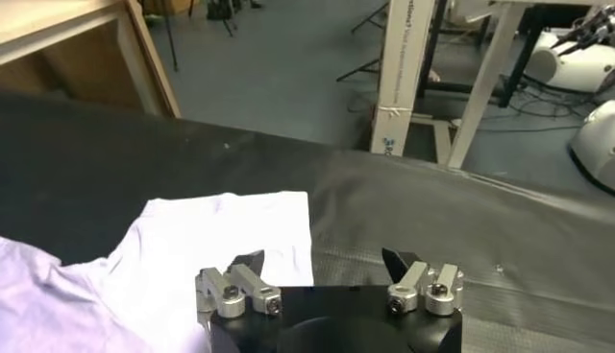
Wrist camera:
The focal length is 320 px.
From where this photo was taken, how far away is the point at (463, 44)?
2.693 meters.

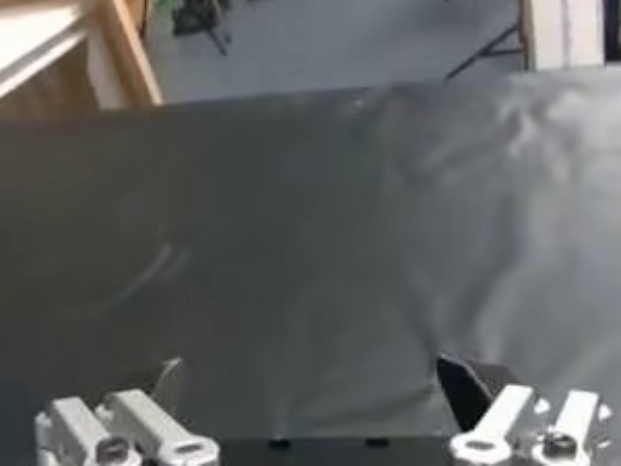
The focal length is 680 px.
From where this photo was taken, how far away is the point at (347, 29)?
3.216 meters.

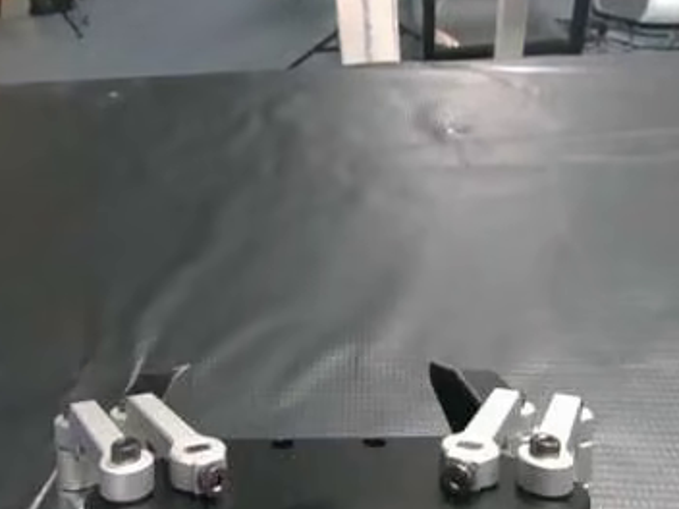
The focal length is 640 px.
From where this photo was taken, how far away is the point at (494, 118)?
0.447 meters.

